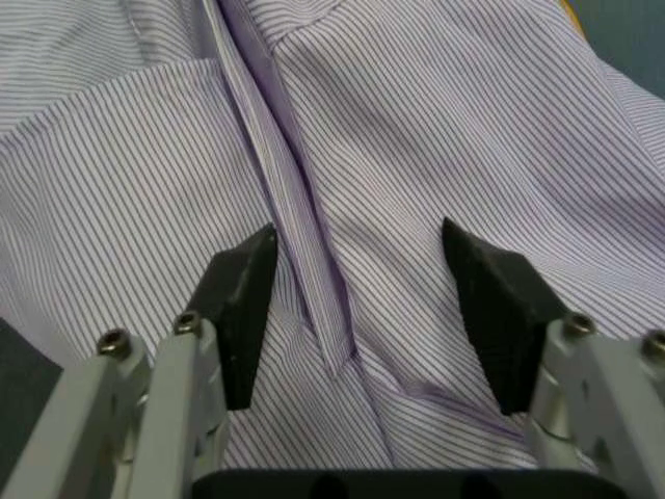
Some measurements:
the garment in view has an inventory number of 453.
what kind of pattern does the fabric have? it has thin dark stripes on a light background.
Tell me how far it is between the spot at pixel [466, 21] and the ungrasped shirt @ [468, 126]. 4.2 cm
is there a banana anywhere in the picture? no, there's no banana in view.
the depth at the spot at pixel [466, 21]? 16.1 cm
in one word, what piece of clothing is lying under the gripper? shirt
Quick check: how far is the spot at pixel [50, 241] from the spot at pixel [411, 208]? 15.1 cm
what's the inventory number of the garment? the garment's inventory number is 453.
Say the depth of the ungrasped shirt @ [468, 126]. 15.0 cm
